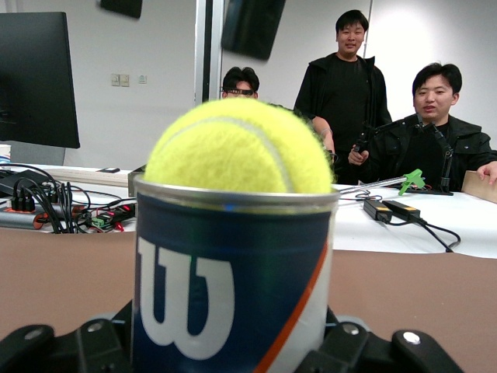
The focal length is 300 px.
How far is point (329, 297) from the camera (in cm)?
41.8
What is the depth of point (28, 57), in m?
0.735
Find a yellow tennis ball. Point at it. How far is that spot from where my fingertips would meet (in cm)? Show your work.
Where the fingertips would meet: pixel (232, 303), depth ≈ 16.4 cm
Yellow tennis ball: pixel (241, 148), depth ≈ 8.9 cm
Ahead = object depth - fingertip depth = 8.9 - 16.4 = -7.5 cm
Right of the fingertips ≈ 0.8 cm
Down from the fingertips ≈ -7.5 cm
Total distance = √(ahead² + right² + down²) = √((-7.5)² + 0.8² + (-7.5)²) = 10.6 cm
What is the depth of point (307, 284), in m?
0.091
